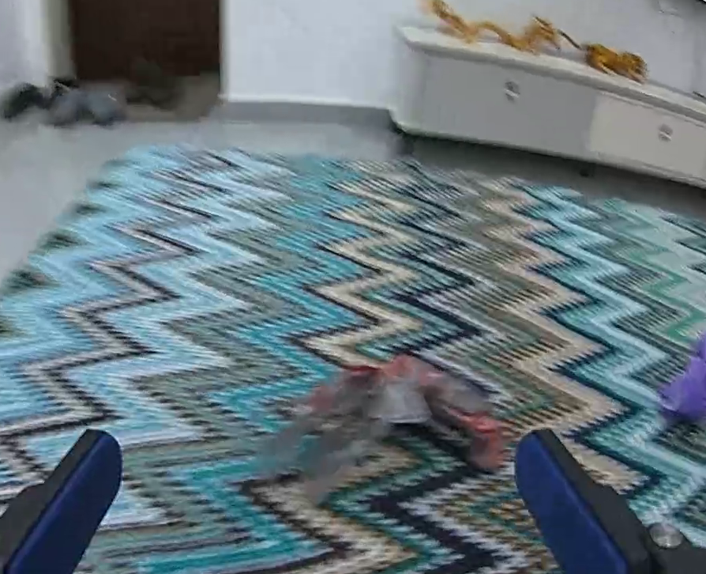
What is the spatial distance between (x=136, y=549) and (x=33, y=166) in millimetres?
1695

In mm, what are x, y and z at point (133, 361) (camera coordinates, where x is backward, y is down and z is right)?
(-213, 36, -105)

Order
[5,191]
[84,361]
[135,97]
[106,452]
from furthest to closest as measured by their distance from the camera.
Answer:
[135,97]
[5,191]
[84,361]
[106,452]

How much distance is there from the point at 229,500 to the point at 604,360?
0.208 meters

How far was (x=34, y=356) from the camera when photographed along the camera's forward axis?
0.669 ft

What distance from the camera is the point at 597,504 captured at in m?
0.076

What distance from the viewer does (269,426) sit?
0.196m

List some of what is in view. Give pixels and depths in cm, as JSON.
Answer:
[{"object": "crumpled red-and-grey wrapper", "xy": [390, 417], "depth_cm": 16.9}, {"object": "zigzag rug", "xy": [200, 314], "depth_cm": 24.5}]

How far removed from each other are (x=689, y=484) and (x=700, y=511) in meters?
0.016

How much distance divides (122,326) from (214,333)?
1.96 inches

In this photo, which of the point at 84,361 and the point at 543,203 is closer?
the point at 84,361

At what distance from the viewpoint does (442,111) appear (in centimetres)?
139.5

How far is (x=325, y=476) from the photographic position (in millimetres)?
179

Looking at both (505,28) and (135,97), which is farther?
(135,97)

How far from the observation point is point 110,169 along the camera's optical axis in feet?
1.204

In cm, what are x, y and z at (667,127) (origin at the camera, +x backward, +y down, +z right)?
(-139.8, -56.3, 113.0)

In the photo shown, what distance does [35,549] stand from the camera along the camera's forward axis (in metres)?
0.059

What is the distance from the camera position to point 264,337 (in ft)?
0.779
